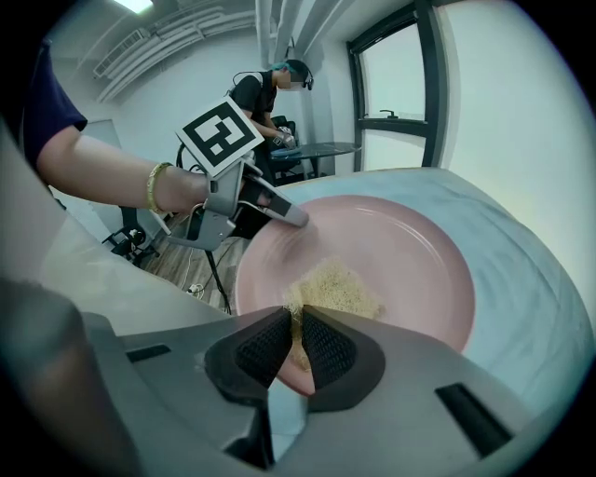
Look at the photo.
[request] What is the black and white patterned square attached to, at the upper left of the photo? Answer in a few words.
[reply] A hand-held gripper
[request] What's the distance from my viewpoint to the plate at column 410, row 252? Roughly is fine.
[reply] 15cm
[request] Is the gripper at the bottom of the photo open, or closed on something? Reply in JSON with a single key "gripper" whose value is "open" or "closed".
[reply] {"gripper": "closed"}
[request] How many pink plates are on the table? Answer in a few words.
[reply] One pink plate
